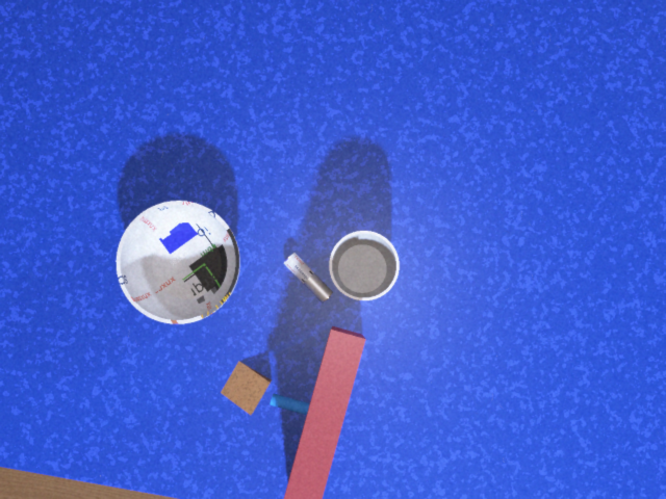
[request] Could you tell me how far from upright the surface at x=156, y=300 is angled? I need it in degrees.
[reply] about 33°
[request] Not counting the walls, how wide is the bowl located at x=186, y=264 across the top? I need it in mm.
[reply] about 128mm
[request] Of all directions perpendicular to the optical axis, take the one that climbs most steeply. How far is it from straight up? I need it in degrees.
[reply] about 86°
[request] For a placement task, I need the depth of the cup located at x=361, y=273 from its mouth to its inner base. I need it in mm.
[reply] about 83mm
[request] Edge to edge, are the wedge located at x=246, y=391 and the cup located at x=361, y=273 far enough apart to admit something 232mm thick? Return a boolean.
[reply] false
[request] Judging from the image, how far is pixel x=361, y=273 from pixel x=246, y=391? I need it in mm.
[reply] about 189mm
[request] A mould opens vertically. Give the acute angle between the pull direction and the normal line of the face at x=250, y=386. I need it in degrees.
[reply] about 34°
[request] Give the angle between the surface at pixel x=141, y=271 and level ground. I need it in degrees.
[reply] about 54°
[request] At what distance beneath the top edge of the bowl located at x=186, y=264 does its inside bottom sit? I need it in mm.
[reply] about 56mm
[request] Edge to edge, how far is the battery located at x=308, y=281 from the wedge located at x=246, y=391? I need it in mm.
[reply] about 107mm
